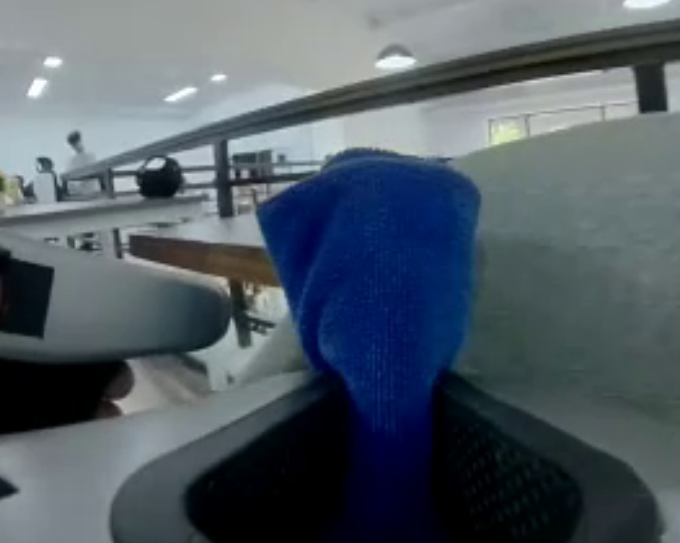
Q: Checking: how far is the blue cloth located at (376, 412) from my camera right now in cm? Digits only.
A: 9.9
Q: Depth ordering question: pixel (381, 200) in front of pixel (425, 16) relative to the camera?
A: Yes
Q: How far away from the viewer does pixel (345, 308) sit in cm? Digits only.
A: 10.3
Q: Which is nearer to us in this shot, pixel (179, 311) or pixel (386, 6)?
A: pixel (179, 311)
